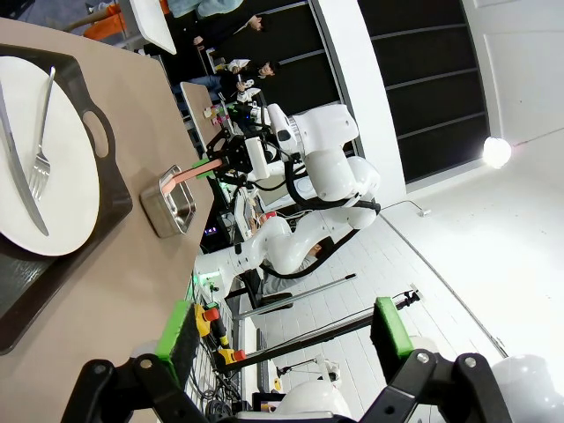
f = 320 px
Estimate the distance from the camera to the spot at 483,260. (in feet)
10.5 ft
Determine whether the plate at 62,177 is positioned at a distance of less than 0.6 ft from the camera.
no
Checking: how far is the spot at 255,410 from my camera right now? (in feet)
3.3 ft
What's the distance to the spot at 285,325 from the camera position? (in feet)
11.8 ft
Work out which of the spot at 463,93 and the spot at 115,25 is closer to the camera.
the spot at 115,25
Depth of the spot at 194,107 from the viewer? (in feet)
6.8 ft
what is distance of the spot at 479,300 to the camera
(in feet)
9.0 ft
